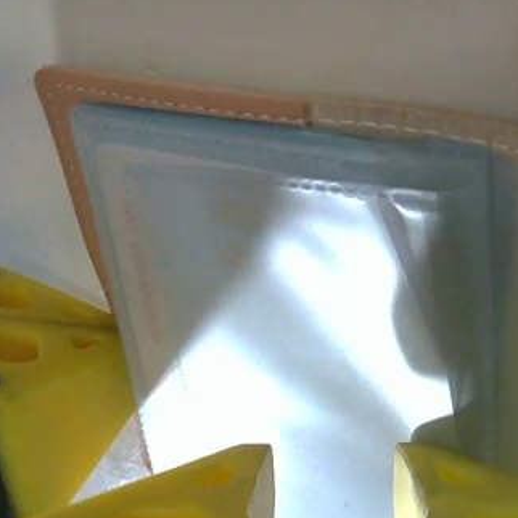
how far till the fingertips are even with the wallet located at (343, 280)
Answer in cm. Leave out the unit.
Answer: 0.6
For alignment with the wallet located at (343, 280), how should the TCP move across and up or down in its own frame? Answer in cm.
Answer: 0.1 to the right / 3.0 up
